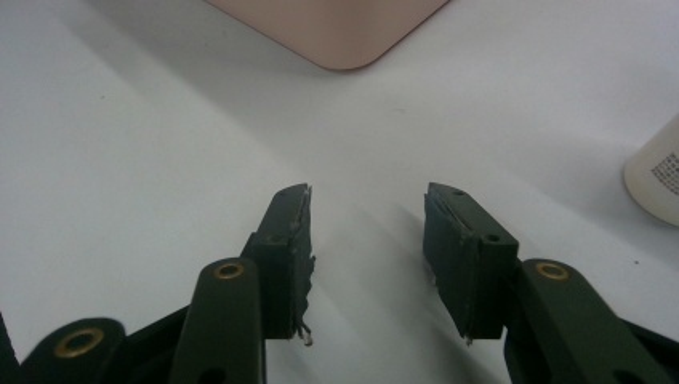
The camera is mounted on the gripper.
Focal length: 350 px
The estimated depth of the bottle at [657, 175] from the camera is 10 centimeters.
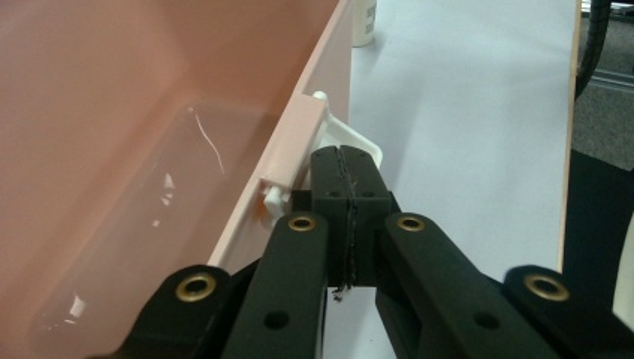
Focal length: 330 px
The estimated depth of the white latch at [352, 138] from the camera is 12 centimeters.
